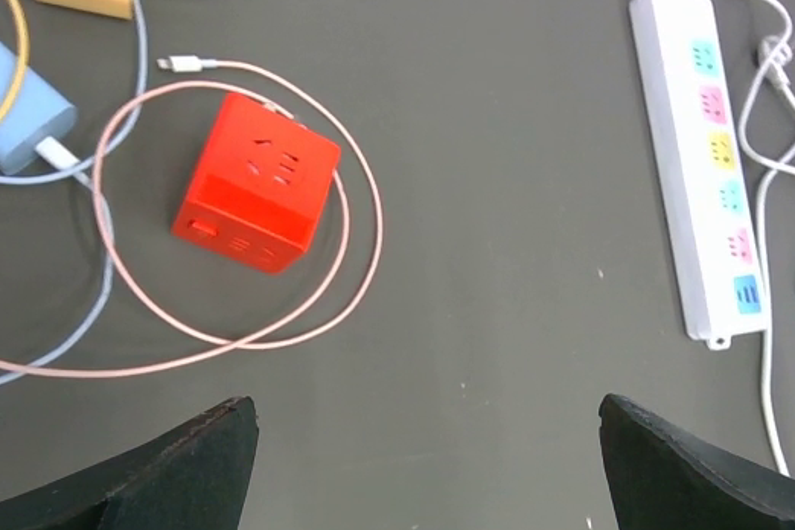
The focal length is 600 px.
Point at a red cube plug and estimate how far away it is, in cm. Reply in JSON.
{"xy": [264, 174], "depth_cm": 27.6}
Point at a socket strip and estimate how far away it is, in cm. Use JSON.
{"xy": [676, 35], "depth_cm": 49.9}
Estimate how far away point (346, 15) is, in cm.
37.7
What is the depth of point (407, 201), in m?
0.382
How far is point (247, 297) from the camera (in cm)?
32.4
